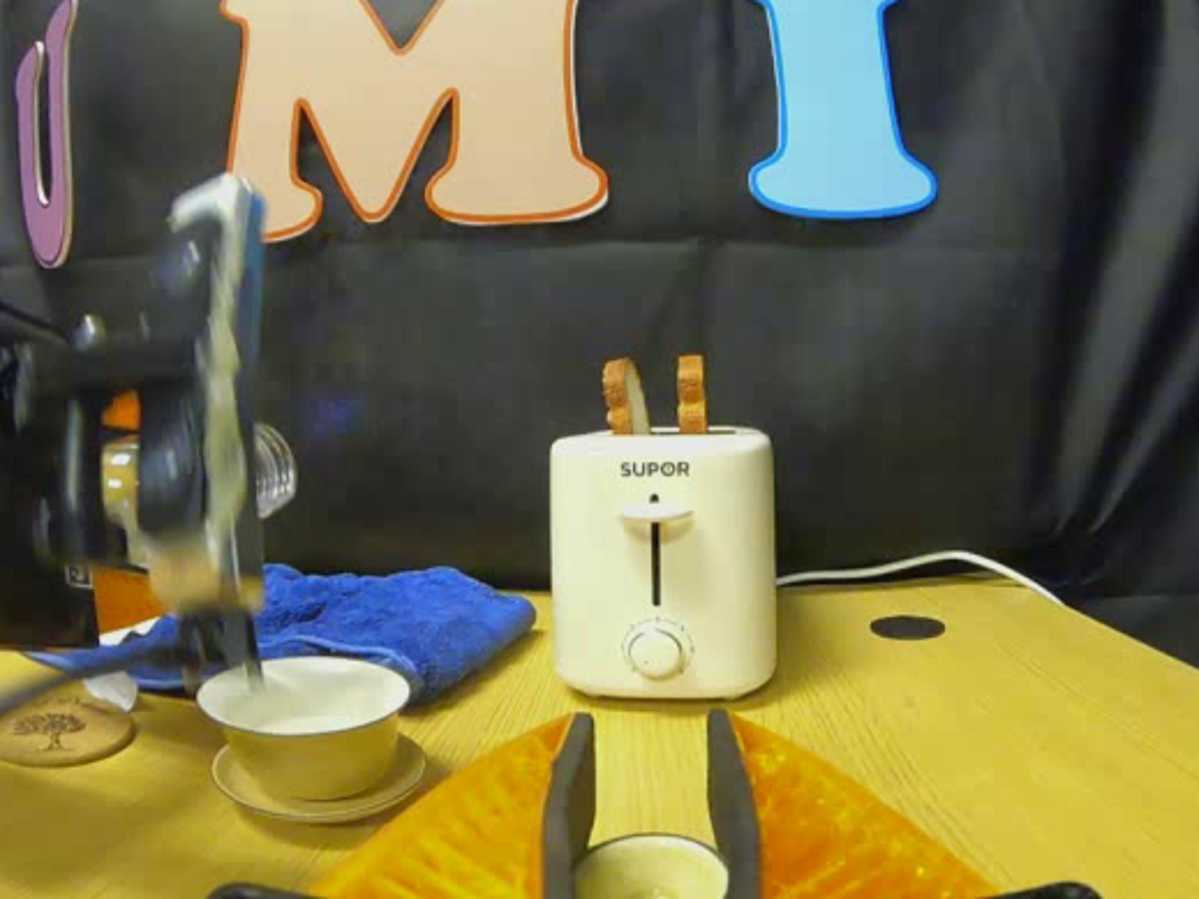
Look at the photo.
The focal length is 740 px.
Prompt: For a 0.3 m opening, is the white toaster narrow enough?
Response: Yes.

